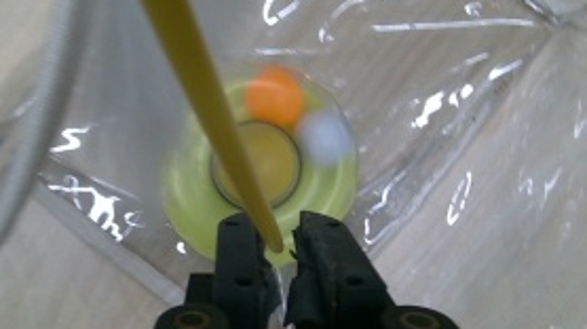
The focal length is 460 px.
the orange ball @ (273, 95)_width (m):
0.023
